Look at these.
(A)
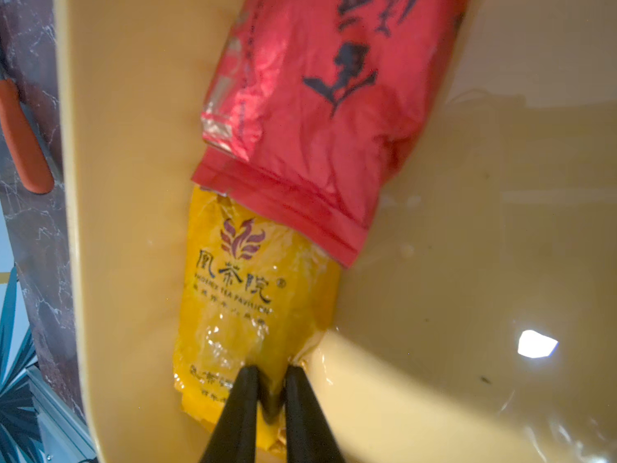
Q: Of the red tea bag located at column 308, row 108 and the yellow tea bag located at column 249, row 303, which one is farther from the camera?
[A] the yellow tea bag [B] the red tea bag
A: A
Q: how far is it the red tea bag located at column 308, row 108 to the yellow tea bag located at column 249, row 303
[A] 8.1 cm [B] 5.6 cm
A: B
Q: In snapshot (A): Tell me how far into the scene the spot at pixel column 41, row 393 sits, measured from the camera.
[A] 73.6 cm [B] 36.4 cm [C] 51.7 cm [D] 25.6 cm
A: B
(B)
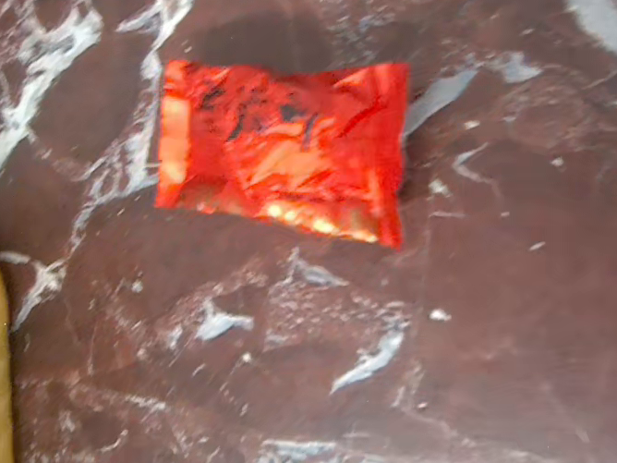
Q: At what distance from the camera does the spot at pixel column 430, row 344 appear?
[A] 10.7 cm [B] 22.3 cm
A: B
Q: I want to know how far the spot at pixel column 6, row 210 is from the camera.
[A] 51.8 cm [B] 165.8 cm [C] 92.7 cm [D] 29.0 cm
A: D
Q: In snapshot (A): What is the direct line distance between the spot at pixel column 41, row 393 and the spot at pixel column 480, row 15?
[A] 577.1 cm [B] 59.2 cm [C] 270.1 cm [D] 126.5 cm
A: B
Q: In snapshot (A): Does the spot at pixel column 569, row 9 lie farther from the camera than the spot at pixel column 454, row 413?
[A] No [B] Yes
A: A
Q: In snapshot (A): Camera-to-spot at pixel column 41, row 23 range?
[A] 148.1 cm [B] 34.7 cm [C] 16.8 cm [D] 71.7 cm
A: C
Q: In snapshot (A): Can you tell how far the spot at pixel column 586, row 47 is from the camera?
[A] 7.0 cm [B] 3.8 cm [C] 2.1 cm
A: A
